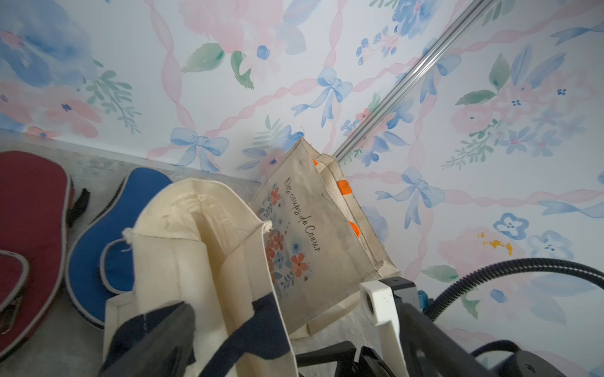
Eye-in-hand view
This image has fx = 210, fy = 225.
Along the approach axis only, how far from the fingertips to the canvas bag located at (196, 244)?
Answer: About 78 mm.
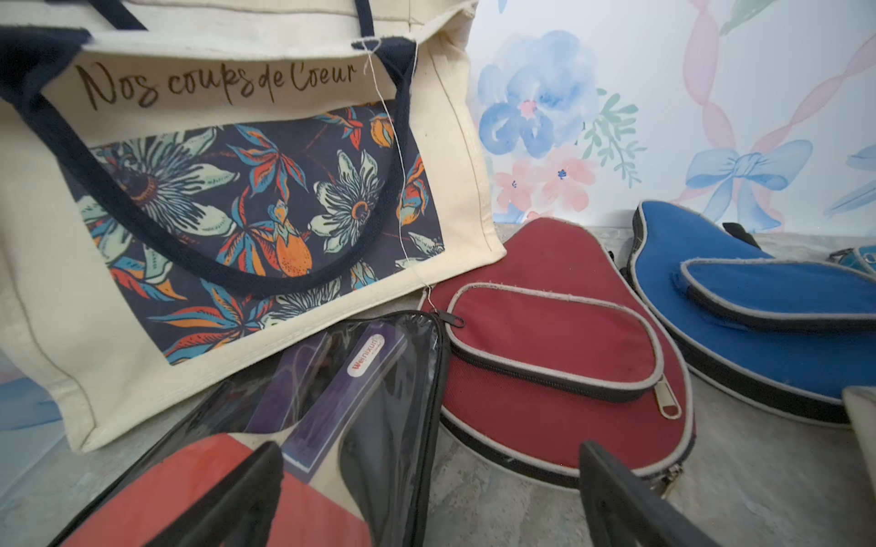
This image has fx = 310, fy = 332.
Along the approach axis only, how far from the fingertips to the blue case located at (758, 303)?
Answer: About 136 mm.
